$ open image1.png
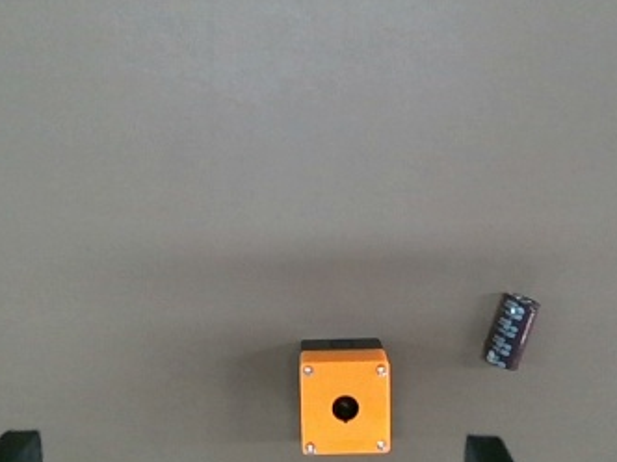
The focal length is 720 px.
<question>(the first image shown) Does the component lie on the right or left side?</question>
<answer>Right</answer>
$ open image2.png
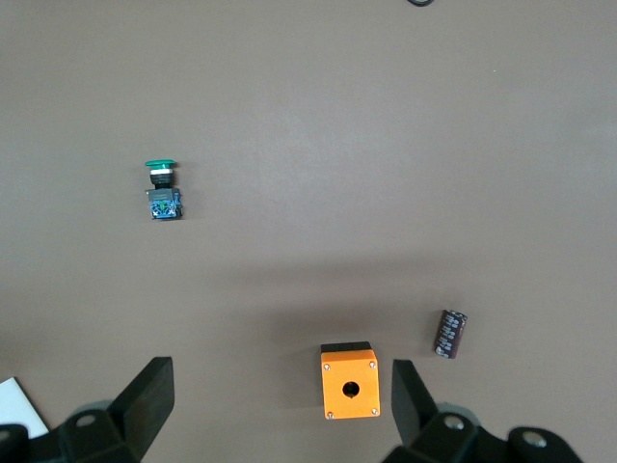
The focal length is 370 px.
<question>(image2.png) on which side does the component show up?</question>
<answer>Left</answer>
